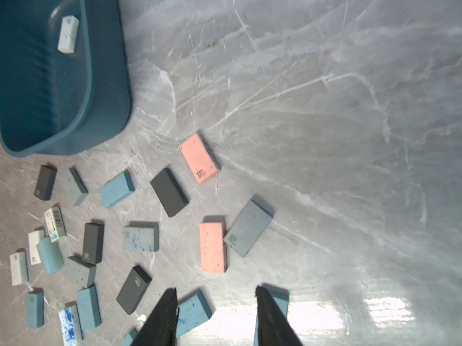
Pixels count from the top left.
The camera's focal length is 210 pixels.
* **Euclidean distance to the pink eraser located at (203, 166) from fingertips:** 13.4 cm
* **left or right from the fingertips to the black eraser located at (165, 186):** left
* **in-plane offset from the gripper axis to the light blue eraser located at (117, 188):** left 12.1 cm, down 3.4 cm
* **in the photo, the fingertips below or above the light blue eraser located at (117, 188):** below
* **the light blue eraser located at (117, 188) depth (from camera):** 25.4 cm
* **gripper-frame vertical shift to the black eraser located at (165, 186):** down 2.0 cm
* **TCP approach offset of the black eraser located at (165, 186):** 13.9 cm
